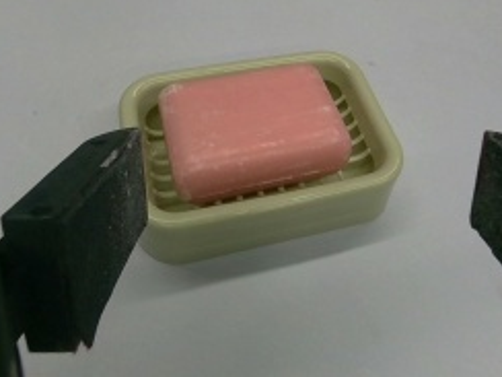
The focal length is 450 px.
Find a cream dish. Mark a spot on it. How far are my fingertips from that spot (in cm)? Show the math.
Where the fingertips would meet: pixel (306, 155), depth ≈ 11.2 cm
Cream dish: pixel (365, 186), depth ≈ 19.0 cm
Forward = object depth − fingertip depth = 19.0 − 11.2 = 7.8 cm
Right of the fingertips ≈ 3.3 cm
Down from the fingertips ≈ 1.8 cm
Distance = √(forward² + right² + down²) = √(7.8² + 3.3² + 1.8²) = 8.7 cm
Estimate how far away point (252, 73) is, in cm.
20.7
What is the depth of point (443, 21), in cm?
30.9
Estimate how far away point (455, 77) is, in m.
0.277
